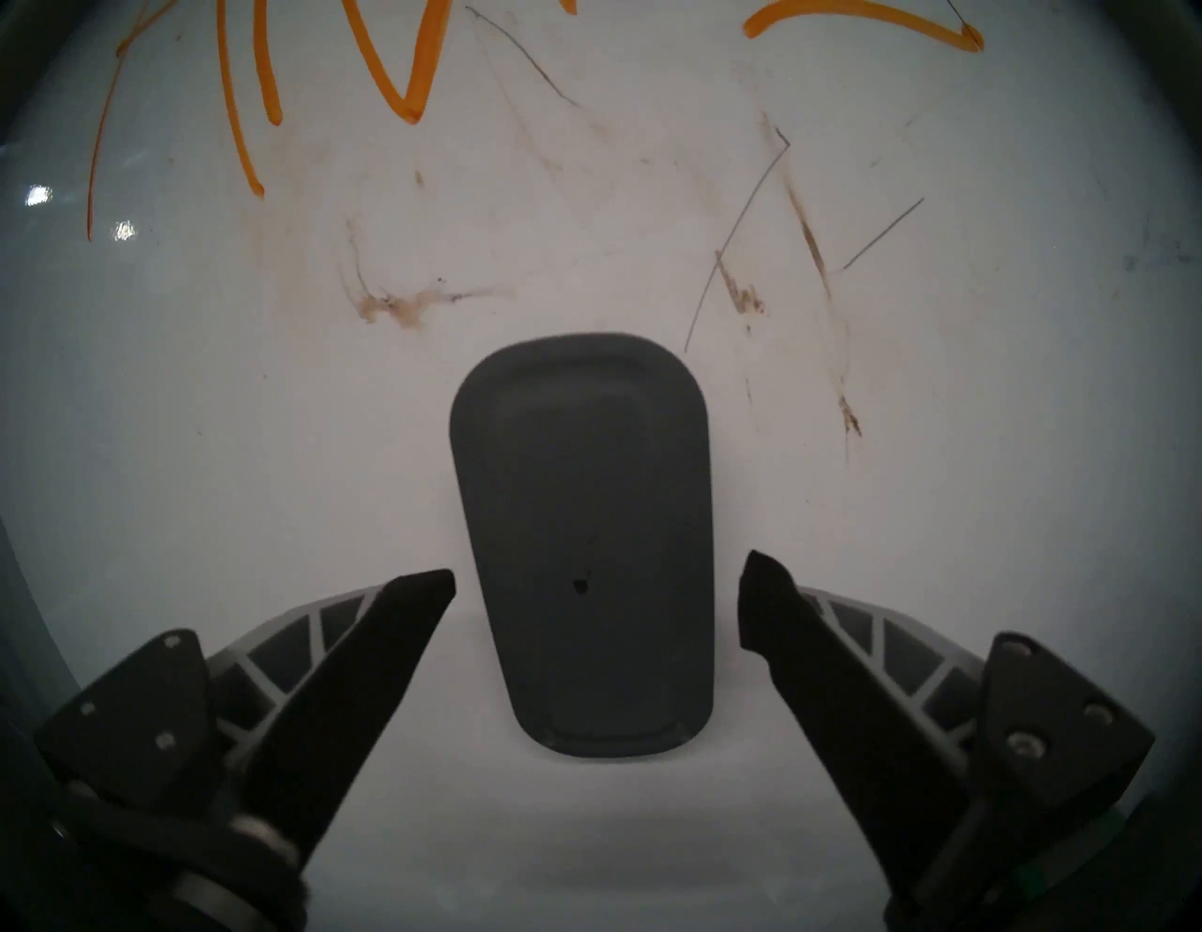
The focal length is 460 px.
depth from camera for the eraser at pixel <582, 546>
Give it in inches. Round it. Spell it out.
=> four inches
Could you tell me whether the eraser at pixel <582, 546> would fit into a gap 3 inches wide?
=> yes
